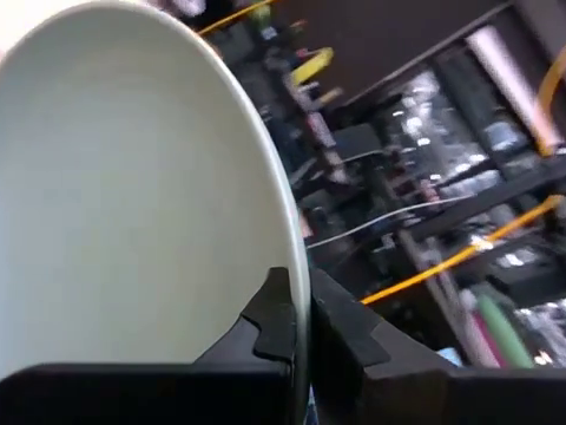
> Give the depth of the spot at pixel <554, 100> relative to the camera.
roughly 267.9 cm
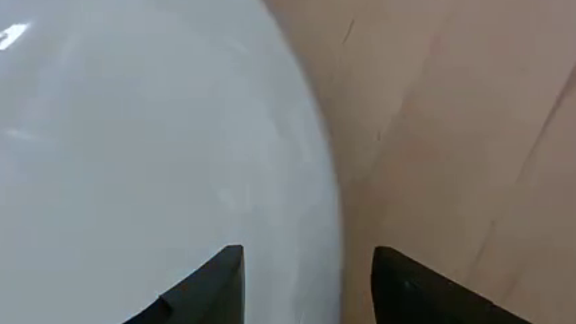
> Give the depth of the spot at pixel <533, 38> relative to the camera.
roughly 15.1 cm
